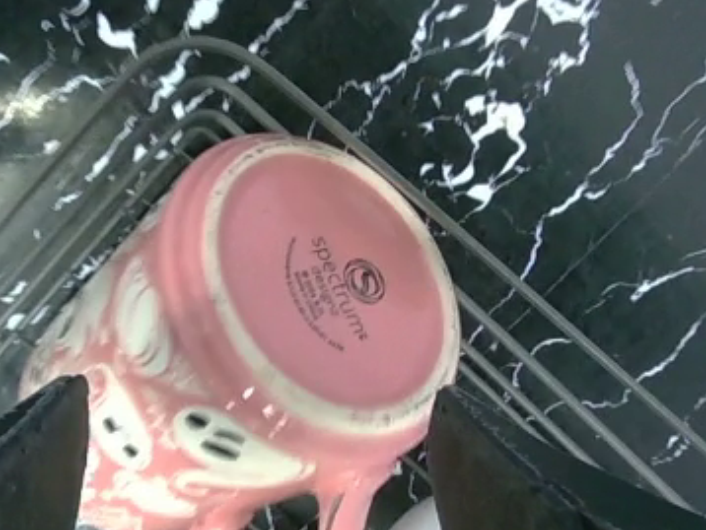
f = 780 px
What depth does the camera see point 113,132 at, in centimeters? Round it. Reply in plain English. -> Measured from the camera, point 113,132 is 29 cm away.
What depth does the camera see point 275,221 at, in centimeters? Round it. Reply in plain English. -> Measured from the camera, point 275,221 is 18 cm away.
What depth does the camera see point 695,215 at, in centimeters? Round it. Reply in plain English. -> Measured from the camera, point 695,215 is 33 cm away.
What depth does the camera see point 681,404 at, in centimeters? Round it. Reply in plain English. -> Measured from the camera, point 681,404 is 34 cm away.
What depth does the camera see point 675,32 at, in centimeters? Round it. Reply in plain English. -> Measured from the camera, point 675,32 is 32 cm away.
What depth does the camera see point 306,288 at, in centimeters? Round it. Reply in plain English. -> Measured from the camera, point 306,288 is 17 cm away.
